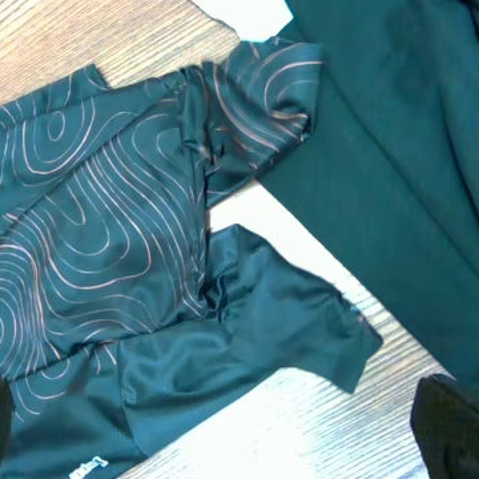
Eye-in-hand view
(1) Which side, right or left, should the arm veer to deliberately nudge the dark garment located at (459,181)?
Solution: right
(2) If this photo were placed immediately to the right of another photo, would the cloth located at (21,260) be closer to the join than to this photo's outer edge?
Solution: yes
